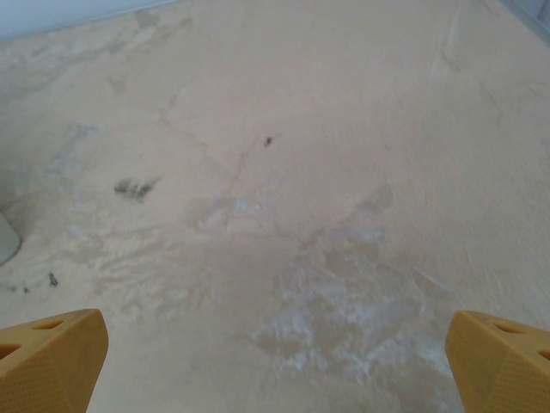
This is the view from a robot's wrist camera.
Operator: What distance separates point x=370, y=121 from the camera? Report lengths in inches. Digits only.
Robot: 9.3
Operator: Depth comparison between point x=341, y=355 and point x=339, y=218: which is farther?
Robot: point x=339, y=218
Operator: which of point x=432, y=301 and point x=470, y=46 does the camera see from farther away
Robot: point x=470, y=46
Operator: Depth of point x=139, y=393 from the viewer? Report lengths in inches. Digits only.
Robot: 6.3
